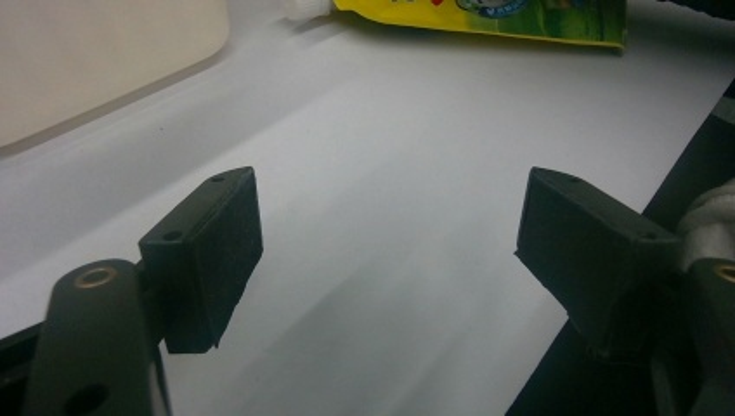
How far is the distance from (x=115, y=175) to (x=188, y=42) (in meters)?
0.071

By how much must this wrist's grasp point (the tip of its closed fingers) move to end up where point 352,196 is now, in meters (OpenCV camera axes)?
(-0.010, 0.000, 0.039)

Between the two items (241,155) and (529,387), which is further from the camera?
(241,155)

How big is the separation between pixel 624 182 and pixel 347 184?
11.7 cm

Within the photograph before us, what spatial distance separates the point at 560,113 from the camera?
183mm

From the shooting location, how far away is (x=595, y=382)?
0.359 ft

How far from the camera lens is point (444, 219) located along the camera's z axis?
0.466 feet

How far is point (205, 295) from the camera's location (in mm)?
72

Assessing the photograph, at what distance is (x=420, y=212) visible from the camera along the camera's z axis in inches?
5.66

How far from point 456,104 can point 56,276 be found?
173 millimetres

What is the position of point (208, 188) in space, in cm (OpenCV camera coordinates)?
(-3.8, -0.5, 8.9)

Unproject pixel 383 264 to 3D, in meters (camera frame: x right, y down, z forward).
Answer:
(0.006, 0.019, 0.130)

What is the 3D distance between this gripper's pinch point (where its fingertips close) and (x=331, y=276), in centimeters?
3.7

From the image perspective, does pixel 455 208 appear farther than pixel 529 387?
Yes

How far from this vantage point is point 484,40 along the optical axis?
0.218m

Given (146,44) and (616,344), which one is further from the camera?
(146,44)

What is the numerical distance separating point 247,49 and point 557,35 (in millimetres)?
169

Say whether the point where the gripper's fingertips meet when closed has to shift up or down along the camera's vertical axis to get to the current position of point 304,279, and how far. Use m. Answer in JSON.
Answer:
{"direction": "down", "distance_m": 0.028}

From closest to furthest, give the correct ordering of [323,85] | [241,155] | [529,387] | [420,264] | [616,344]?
[616,344]
[529,387]
[420,264]
[241,155]
[323,85]

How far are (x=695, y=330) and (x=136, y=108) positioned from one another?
0.672ft

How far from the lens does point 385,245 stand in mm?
134

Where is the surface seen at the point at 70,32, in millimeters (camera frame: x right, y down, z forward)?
(-110, -65, 138)

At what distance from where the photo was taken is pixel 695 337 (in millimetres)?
60

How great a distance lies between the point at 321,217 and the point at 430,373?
65 mm

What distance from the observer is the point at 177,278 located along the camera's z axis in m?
0.069

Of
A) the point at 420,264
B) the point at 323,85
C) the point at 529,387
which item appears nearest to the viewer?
the point at 529,387

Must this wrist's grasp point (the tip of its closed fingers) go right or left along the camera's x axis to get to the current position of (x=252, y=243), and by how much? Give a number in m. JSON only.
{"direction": "left", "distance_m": 0.034}
